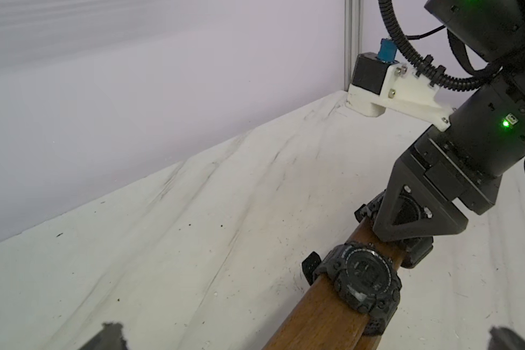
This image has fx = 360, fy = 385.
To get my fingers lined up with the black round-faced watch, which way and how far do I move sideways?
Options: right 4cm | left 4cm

right 4cm

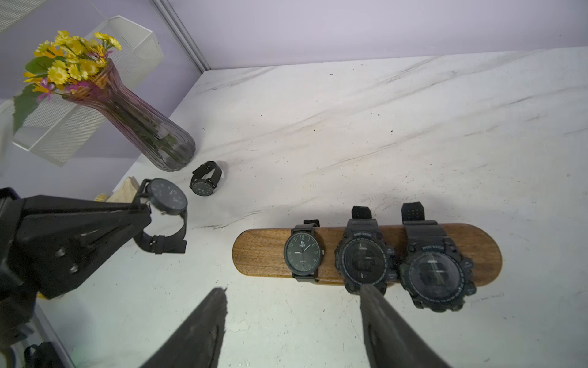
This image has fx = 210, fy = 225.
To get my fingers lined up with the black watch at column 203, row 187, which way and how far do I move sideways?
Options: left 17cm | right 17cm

left 17cm

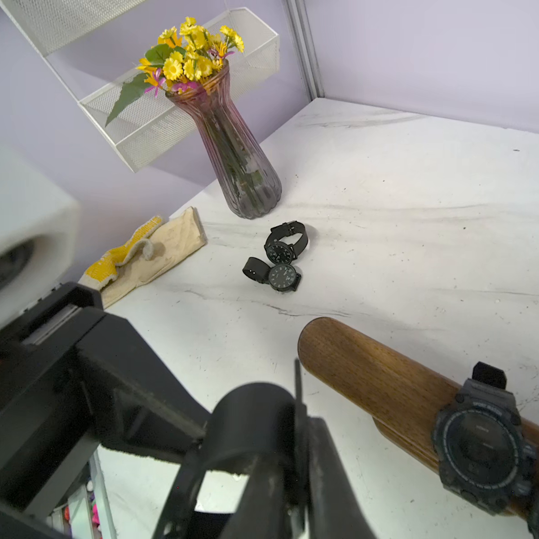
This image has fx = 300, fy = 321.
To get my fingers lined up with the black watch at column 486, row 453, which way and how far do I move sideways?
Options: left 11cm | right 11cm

right 11cm

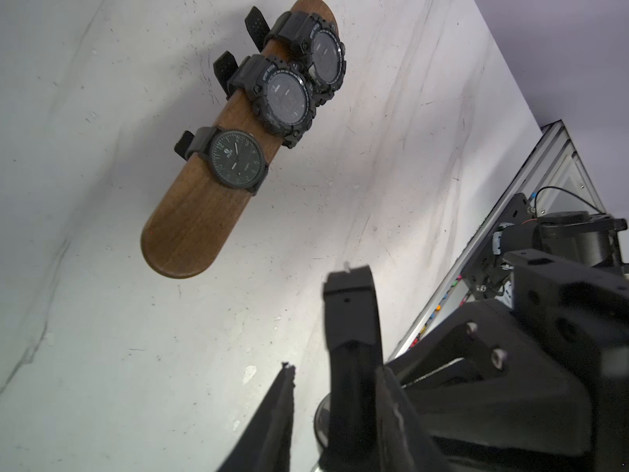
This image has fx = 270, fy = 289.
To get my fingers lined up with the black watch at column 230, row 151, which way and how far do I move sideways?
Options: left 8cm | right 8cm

left 8cm

